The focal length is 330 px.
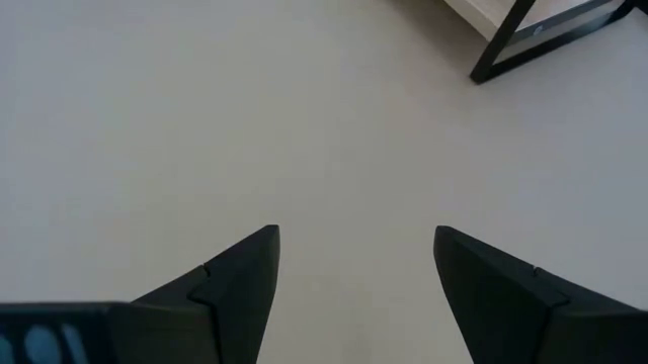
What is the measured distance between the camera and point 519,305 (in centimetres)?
6.6

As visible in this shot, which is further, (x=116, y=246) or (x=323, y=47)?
(x=323, y=47)

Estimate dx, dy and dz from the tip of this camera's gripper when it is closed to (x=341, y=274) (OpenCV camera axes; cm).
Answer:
(-0.3, 3.3, 7.6)

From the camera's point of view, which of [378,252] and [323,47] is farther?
[323,47]

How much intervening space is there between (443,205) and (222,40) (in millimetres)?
219

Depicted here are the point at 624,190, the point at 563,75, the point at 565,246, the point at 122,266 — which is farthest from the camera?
the point at 563,75

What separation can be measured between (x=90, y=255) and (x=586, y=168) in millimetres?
327

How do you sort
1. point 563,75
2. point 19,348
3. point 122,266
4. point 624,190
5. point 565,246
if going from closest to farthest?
point 19,348 < point 122,266 < point 565,246 < point 624,190 < point 563,75

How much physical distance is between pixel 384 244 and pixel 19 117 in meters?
0.258

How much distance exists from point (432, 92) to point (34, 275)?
11.15 inches

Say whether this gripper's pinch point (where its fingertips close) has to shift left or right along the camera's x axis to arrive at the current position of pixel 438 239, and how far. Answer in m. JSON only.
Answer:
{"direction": "right", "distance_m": 0.024}

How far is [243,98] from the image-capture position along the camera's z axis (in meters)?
0.244

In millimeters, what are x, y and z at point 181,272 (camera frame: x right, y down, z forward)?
(-81, 49, 180)

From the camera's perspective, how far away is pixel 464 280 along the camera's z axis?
0.285 feet

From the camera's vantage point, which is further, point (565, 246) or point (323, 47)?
point (323, 47)

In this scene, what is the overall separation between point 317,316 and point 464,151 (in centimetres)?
15.2

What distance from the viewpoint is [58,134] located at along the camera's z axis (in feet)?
0.713

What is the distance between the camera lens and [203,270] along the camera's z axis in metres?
0.072

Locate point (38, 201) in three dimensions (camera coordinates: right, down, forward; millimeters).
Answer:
(-173, 11, 194)

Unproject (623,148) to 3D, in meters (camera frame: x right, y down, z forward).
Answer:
(0.224, -0.027, 0.247)

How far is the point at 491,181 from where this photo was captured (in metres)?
0.223

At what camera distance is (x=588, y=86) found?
10.99 inches

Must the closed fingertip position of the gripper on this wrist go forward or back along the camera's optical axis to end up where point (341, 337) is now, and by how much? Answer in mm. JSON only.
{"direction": "forward", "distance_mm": 60}

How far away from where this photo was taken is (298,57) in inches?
10.60

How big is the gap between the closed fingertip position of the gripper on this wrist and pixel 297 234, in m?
0.092

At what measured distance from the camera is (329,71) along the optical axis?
0.264m

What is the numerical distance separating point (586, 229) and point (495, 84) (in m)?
0.131
